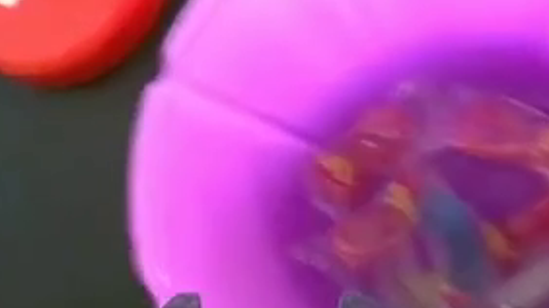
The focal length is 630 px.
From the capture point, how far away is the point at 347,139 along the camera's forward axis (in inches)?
11.44

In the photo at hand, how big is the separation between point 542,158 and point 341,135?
83 mm

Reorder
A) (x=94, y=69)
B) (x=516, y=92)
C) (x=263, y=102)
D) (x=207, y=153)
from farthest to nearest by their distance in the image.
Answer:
(x=94, y=69) → (x=516, y=92) → (x=263, y=102) → (x=207, y=153)

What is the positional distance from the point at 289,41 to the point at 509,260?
12.4 centimetres

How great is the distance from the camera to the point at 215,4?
7.41 inches

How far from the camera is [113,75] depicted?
1.141 feet

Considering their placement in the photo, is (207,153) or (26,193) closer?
(207,153)

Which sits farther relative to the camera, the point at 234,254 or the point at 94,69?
the point at 94,69

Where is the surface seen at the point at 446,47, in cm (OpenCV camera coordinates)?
(6.9, -4.2, 26.6)

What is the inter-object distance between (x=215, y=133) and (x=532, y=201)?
5.18 inches

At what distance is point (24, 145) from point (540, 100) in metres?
0.271

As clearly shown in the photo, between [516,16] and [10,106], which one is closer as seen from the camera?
[516,16]

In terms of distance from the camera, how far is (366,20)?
9.66 inches

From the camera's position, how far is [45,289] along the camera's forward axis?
350mm

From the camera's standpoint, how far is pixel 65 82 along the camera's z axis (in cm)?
34.7

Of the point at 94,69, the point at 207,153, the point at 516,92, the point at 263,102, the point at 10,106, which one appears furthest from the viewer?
the point at 10,106

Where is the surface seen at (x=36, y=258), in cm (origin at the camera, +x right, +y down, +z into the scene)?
(-13.9, 6.0, 35.4)

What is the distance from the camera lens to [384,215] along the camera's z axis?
278mm

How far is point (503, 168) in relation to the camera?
0.263m

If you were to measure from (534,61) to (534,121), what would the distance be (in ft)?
0.076

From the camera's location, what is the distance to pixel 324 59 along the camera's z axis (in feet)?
0.836

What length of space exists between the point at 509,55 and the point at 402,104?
0.045 metres

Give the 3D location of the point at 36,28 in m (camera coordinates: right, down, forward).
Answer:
(-0.127, -0.066, 0.331)
